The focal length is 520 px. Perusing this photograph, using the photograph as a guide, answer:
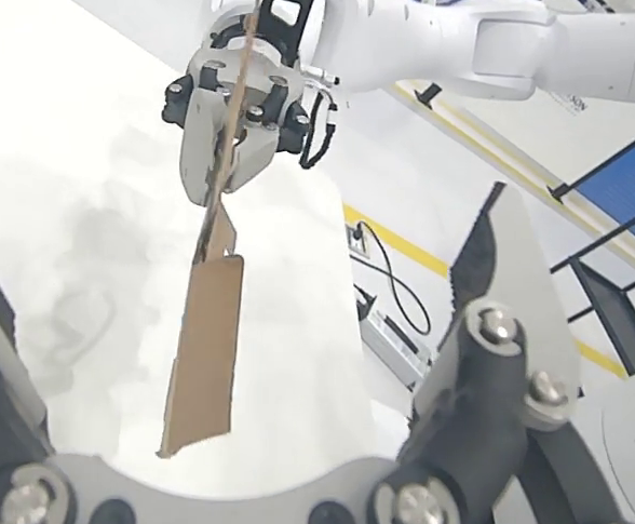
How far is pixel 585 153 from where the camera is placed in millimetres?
3901

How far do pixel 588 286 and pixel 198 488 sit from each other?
1974 mm

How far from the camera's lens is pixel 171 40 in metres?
1.92

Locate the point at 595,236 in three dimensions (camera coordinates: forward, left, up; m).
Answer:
(3.973, -1.945, 0.198)

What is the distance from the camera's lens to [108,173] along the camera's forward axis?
514mm

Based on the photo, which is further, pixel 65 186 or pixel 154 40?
pixel 154 40

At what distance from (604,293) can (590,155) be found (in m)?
2.17

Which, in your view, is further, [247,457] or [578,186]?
[578,186]

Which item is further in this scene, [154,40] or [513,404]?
[154,40]

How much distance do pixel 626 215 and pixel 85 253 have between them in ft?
14.48

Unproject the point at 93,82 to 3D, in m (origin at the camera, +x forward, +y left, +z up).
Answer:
(0.566, 0.268, 0.212)

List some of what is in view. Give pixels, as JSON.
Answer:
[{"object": "carton", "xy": [206, 360]}]

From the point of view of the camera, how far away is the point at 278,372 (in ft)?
1.81

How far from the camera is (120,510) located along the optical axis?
0.209ft

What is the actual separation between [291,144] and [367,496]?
9.75 inches

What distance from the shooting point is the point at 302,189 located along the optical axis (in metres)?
0.79

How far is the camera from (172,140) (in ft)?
2.02

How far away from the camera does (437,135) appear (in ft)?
10.87
